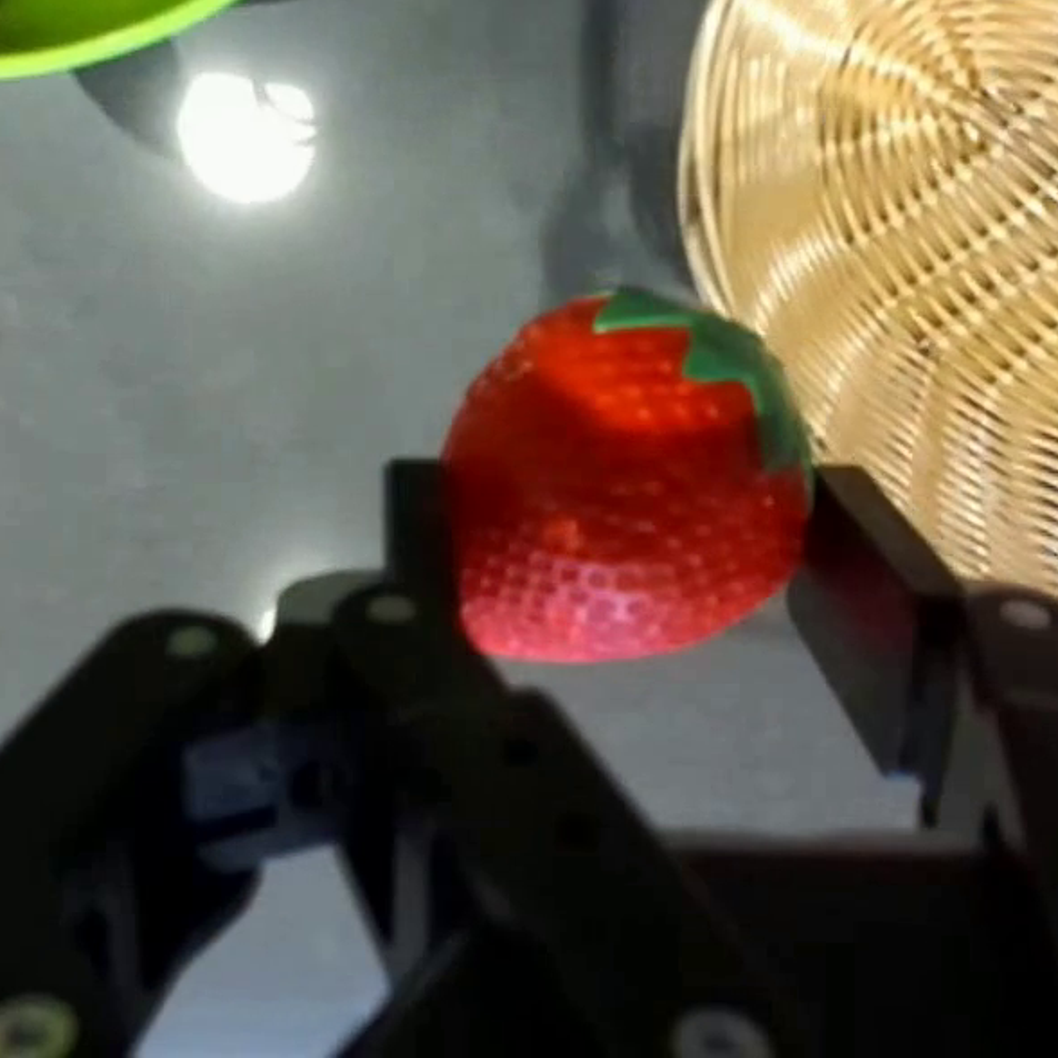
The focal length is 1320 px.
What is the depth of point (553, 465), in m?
0.150
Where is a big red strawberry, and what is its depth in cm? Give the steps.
Position in the image: (630, 443)
Edge pixels: (447, 498), (809, 448)
Size in the image = √((809 − 447)² + (498 − 448)²) = 365 px
Actual size ≈ 4.3 cm
Distance from the camera = focal length × actual size / size in the image = 1320 × 4.3 / 365 = 15.6 cm
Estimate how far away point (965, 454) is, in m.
0.306
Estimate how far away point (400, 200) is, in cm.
31.1
